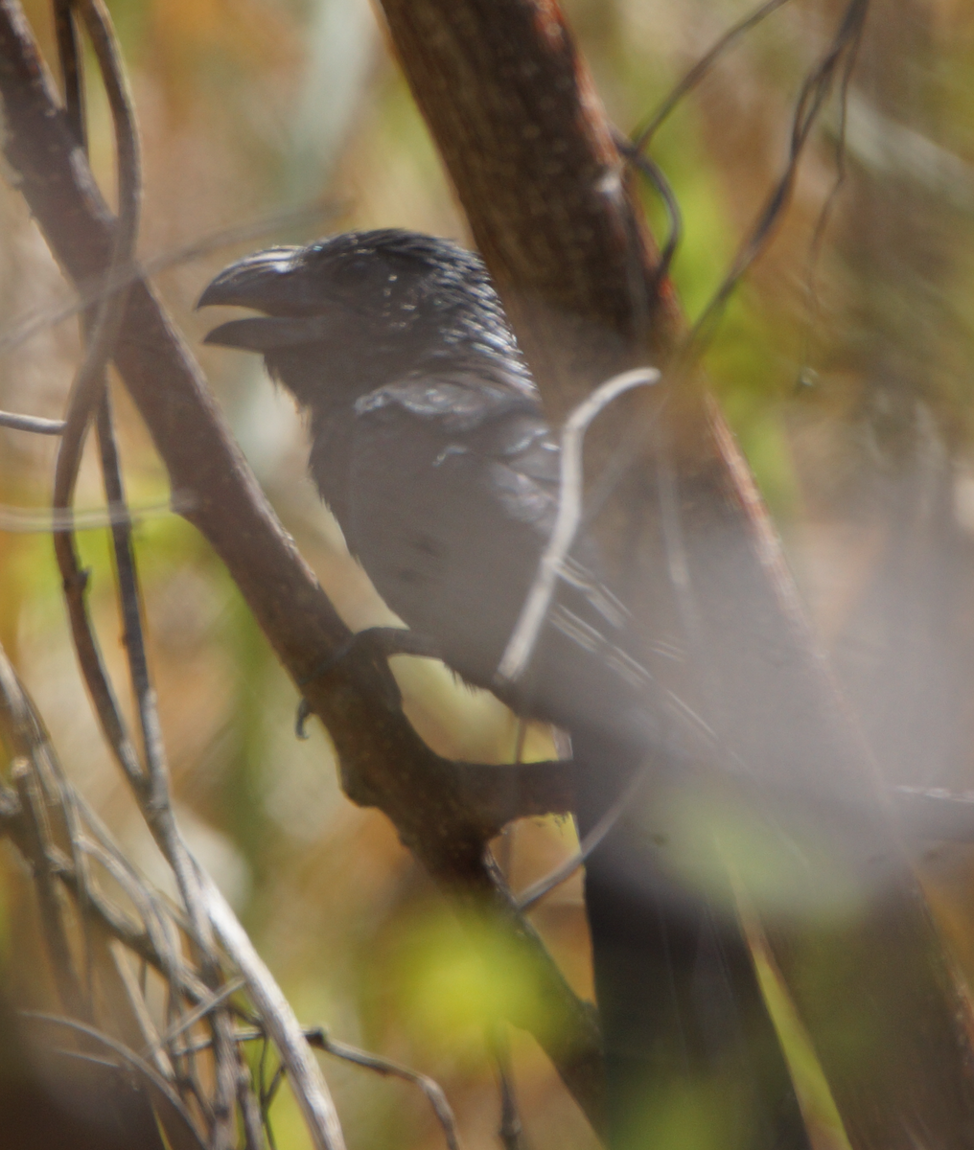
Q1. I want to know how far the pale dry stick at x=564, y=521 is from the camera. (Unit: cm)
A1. The depth of the pale dry stick at x=564, y=521 is 31 cm.

